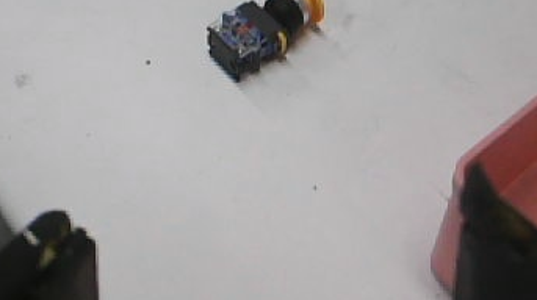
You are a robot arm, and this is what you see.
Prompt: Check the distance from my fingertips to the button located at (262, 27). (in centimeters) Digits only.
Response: 38.4

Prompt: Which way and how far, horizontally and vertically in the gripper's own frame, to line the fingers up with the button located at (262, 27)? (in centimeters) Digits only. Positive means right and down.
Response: [-0.2, 8.9]

